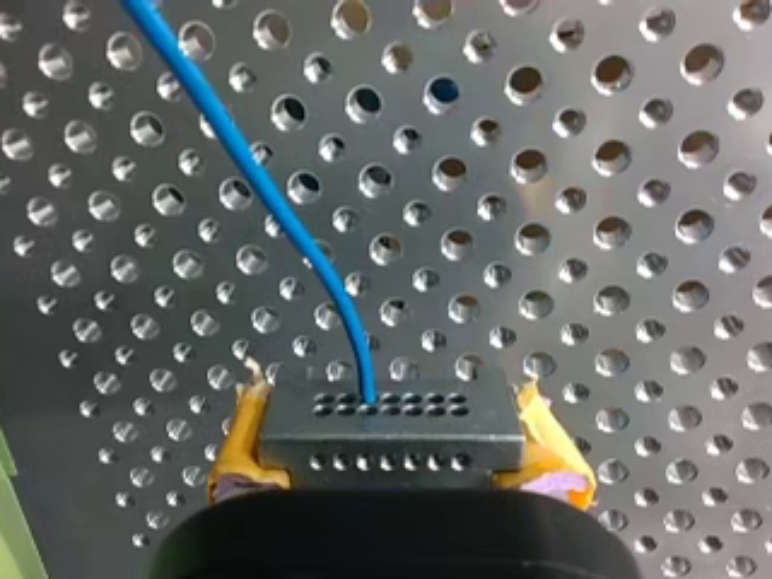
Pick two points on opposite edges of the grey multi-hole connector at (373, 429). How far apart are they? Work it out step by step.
Real size ≈ 4.0 cm
Edge pixels: (264, 429), (519, 429)
Size in pixels = 519 − 264 = 255 px
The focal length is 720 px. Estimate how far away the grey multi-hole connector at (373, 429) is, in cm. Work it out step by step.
Distance = focal length × real size / size in pixels = 720 × 4.0 / 255 = 11.3 cm
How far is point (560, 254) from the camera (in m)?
0.196
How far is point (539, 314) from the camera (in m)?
0.208
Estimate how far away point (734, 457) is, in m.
0.218
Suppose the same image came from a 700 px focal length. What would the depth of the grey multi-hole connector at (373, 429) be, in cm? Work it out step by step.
Distance = focal length × real size / size in pixels = 700 × 4.0 / 255 = 11.0 cm
